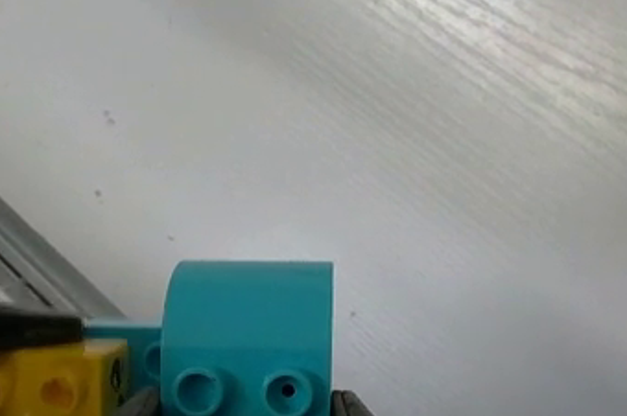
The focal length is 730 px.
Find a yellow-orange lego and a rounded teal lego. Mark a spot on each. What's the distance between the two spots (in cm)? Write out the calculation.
Yellow-orange lego: pixel (32, 400), depth ≈ 15.1 cm
Rounded teal lego: pixel (246, 324), depth ≈ 13.2 cm
Difference in the image plane ≈ 4.8 cm
Depth difference = 15.1 − 13.2 = 1.9 cm
Straight-line distance = √(difference in the image plane² + depth difference²) = √(4.8² + 1.9²) = 5.2 cm
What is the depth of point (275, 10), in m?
0.322
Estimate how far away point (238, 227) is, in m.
0.349
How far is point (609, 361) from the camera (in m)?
0.278
